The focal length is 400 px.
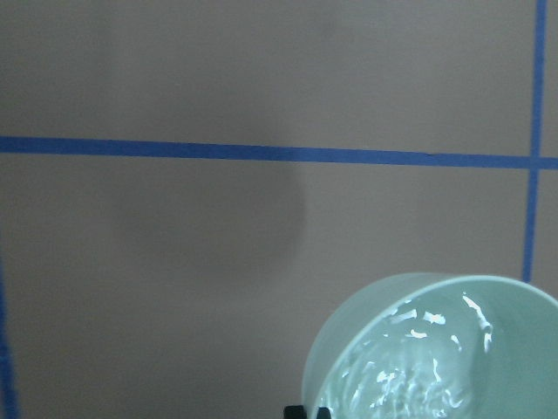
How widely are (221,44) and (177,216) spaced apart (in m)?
0.118

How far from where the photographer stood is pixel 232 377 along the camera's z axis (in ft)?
0.986

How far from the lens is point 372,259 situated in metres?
0.312

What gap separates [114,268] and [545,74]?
0.358 meters

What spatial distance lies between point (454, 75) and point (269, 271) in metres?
0.202

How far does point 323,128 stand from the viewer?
0.290 metres

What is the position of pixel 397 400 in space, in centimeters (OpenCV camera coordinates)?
(5.7, 9.2, 19.7)

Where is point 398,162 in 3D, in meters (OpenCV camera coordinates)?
(0.090, -0.036, 0.305)

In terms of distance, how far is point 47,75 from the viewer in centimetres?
25.0

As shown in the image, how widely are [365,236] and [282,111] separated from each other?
113 mm

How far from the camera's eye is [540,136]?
32.7 centimetres

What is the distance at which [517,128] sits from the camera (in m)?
0.321

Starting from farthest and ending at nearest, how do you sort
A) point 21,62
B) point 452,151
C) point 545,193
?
1. point 545,193
2. point 452,151
3. point 21,62

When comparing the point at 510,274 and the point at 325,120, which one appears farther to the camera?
the point at 510,274

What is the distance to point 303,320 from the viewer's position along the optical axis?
0.307 metres

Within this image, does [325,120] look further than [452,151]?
No

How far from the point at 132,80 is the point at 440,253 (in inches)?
10.23

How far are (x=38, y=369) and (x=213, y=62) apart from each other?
0.780 feet

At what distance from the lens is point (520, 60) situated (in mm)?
314

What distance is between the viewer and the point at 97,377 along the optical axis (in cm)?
28.1

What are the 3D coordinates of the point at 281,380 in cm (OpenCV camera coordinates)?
(0.2, 12.9, 30.9)

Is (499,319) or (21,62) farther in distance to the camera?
(21,62)

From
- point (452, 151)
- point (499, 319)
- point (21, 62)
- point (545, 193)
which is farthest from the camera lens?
point (545, 193)
